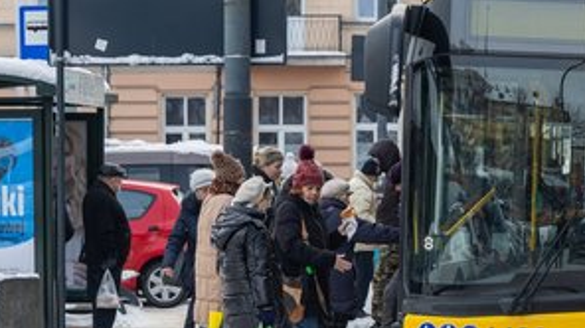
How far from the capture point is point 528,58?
12481 millimetres

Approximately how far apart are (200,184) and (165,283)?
6798 mm

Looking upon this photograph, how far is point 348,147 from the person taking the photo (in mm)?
51296

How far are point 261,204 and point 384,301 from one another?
4.99 meters

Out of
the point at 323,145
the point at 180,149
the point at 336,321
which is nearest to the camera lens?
the point at 336,321

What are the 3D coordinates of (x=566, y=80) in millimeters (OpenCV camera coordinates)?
(1577, -484, 12418)

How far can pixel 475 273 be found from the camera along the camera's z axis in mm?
12343

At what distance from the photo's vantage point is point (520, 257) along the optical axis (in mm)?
12246

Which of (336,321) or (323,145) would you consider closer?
(336,321)

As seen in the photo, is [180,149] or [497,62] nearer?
[497,62]

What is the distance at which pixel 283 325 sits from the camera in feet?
46.0

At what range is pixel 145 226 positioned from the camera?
83.1ft

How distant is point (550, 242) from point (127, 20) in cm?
519

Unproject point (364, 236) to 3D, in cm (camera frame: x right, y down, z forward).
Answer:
(55, 55, 1633)

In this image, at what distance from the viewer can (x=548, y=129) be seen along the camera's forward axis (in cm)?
1237

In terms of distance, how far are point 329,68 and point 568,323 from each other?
39.5 m

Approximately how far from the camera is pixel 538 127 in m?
12.4

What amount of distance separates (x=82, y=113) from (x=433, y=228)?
9315mm

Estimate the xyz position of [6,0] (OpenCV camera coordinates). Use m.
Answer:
(-6.92, -3.95, 52.57)

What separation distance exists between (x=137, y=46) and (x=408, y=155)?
430 centimetres

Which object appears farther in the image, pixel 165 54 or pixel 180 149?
pixel 180 149

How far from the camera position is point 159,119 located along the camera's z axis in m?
51.6

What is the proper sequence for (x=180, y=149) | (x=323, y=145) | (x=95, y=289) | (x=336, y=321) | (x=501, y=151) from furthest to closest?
(x=323, y=145), (x=180, y=149), (x=95, y=289), (x=336, y=321), (x=501, y=151)
